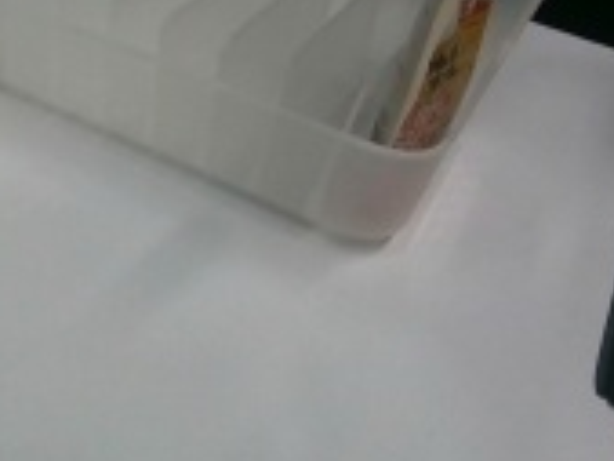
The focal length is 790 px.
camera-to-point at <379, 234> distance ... 32.0 cm
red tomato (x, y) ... Not in the image
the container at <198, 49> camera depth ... 30.2 cm
